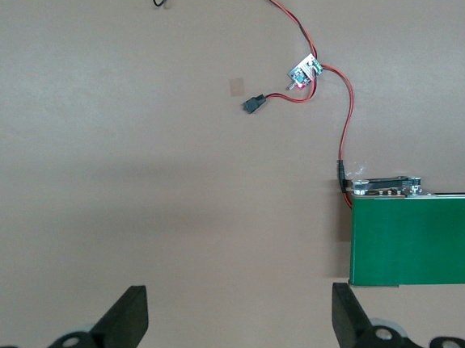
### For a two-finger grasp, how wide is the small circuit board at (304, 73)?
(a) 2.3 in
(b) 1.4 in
b

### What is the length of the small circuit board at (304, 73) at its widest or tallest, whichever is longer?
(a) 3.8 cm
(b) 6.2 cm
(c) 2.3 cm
b

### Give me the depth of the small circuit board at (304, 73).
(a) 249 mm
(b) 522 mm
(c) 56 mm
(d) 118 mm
b

